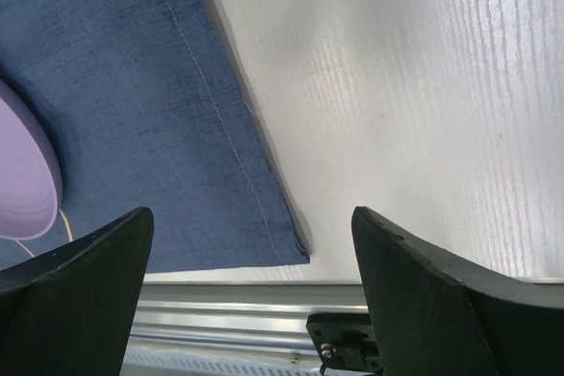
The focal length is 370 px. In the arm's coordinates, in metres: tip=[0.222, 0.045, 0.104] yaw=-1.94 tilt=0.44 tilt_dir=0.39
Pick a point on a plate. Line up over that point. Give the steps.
Plate: at (9, 171)
Where the gripper would land: (300, 115)
Error right in the image: about -0.264 m
Error up in the image: about -0.094 m
Image right, in the arm's axes = (cos(yaw), sin(yaw)) = (cos(-1.94), sin(-1.94)) = (-0.361, -0.933)
Image up, in the arm's axes = (-sin(yaw), cos(yaw)) = (0.933, -0.361)
Move = error right * image right + error up * image up = -0.264 * (-0.361, -0.933) + (-0.094) * (0.933, -0.361) = (0.008, 0.280) m
New position = tip + move = (0.222, 0.045) + (0.008, 0.280) = (0.230, 0.325) m
Length of the move = sqrt(0.008^2 + 0.280^2) = 0.280 m
Lined up before moving (within 0.02 m)? 0.280 >= 0.02, so no
